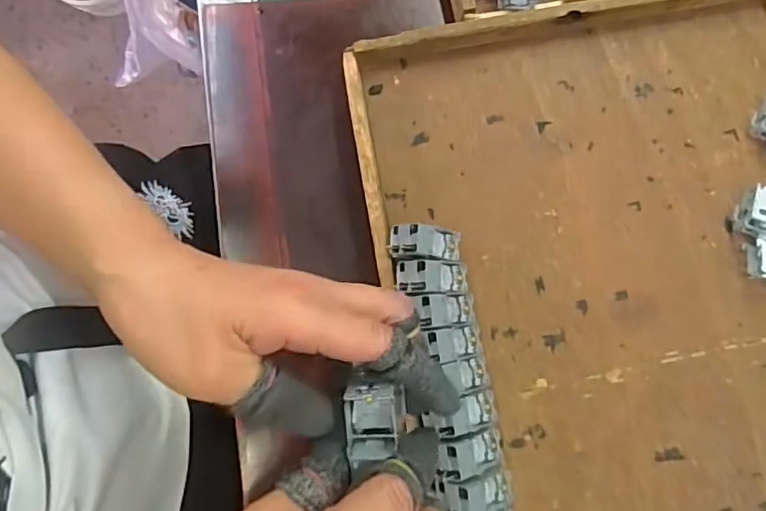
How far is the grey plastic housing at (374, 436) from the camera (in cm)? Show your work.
Opposite edges: (354, 376), (362, 481)
True size: about 4.8 cm
Size in pixels = sqrt((362 - 354)^2 + (481 - 376)^2) = 105 px
Focal length: about 570 px
Depth = focal length * true size / size in pixels = 570 * 4.8 / 105 = 26.1 cm
